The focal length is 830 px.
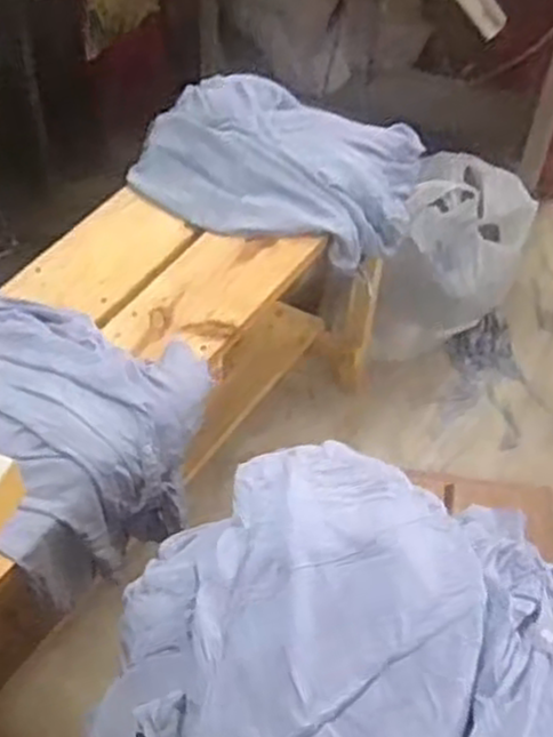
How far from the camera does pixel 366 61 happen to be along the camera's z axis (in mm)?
1944

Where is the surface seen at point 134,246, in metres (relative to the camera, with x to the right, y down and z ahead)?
(-0.193, -0.155, 1.159)

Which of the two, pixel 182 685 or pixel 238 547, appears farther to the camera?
pixel 238 547

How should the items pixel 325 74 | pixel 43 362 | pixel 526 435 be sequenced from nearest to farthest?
pixel 43 362, pixel 526 435, pixel 325 74

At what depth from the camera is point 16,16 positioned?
1.679 meters

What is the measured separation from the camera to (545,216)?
207.9 cm

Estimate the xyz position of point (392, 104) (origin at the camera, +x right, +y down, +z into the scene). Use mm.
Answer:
(239, -543, 2007)

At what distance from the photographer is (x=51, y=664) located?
1.144 metres

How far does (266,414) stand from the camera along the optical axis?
153.4 centimetres

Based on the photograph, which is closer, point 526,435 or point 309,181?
point 309,181

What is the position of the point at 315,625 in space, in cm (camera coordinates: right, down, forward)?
(2.8, 17.7, 55.6)

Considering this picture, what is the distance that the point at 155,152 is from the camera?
49.91 inches

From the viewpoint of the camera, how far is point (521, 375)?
1698 millimetres

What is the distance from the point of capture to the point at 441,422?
1583 mm

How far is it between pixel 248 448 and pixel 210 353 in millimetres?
505

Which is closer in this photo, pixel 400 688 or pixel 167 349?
pixel 400 688

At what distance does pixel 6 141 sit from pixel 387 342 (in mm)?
864

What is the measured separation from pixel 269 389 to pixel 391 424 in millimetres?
236

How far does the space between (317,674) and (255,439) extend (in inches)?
38.85

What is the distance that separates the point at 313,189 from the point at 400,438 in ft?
1.766

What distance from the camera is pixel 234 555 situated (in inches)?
24.40

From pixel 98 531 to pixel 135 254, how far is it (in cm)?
41.2

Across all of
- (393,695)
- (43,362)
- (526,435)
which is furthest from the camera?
(526,435)
